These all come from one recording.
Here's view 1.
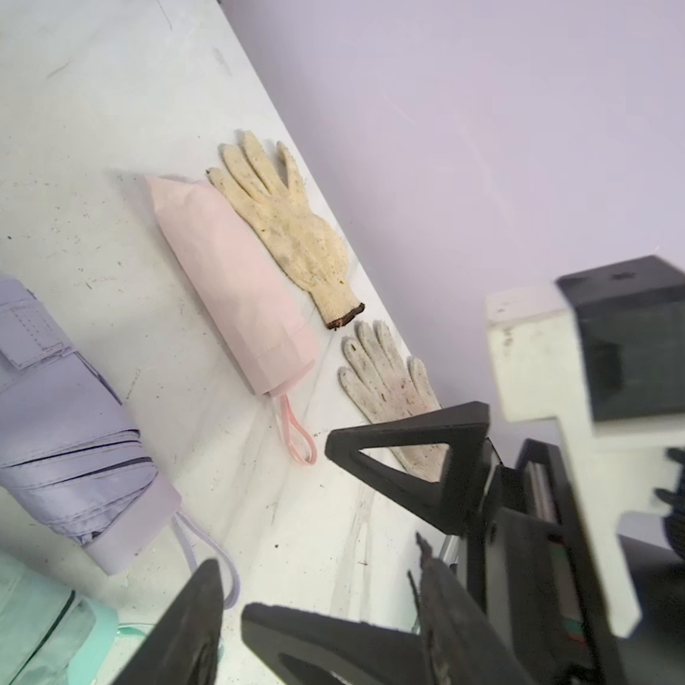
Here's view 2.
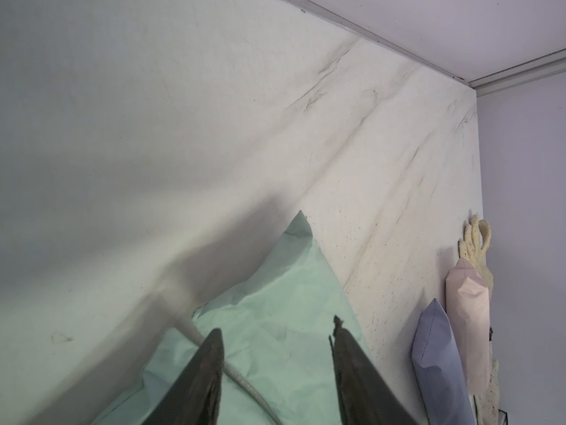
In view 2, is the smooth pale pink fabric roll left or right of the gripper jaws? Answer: right
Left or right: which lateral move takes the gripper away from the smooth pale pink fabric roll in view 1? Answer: right
